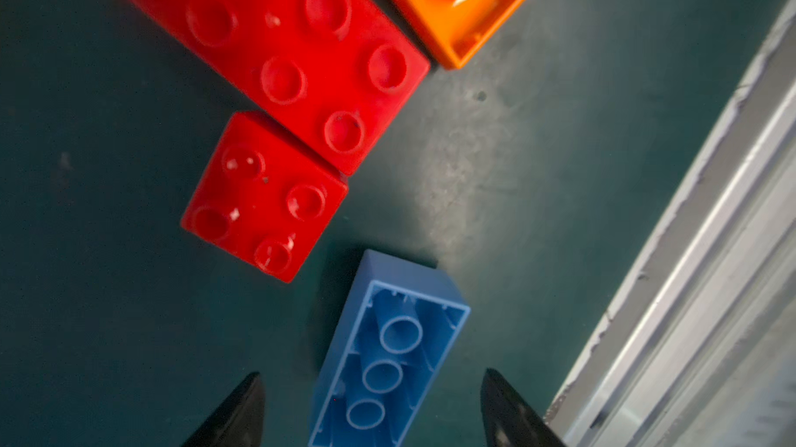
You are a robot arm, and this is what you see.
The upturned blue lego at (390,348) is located 12mm from the end effector's fingertips.
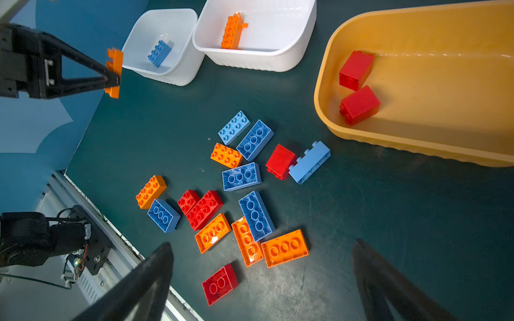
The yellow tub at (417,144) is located 210mm from the end effector's fingertips.
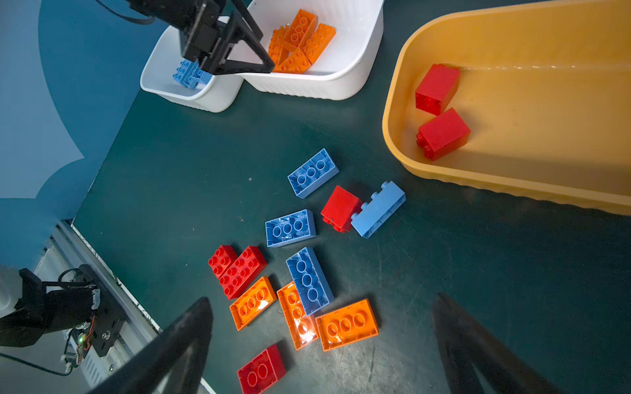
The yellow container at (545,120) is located 302mm from the end effector's fingertips.
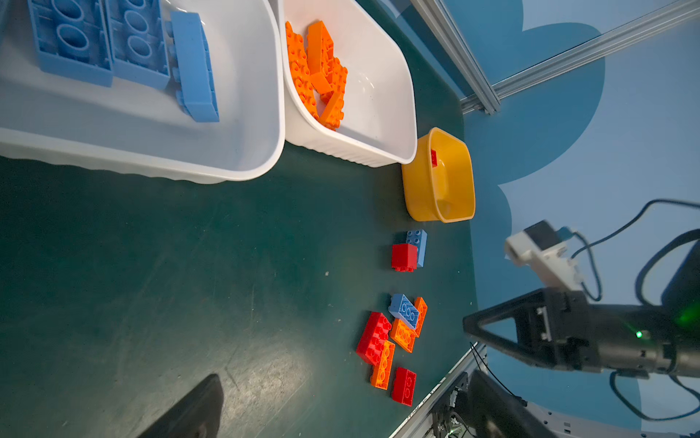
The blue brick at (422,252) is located 371mm from the end effector's fingertips.
